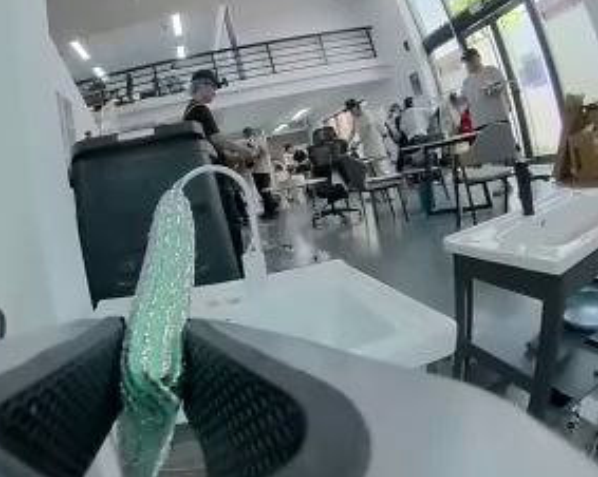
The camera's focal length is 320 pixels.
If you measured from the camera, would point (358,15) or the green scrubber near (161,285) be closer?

The green scrubber near (161,285).

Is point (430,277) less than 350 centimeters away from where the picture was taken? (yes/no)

Yes.

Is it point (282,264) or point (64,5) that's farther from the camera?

Point (64,5).

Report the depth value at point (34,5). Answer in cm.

~53 centimeters.

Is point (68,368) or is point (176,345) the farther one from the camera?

Point (176,345).

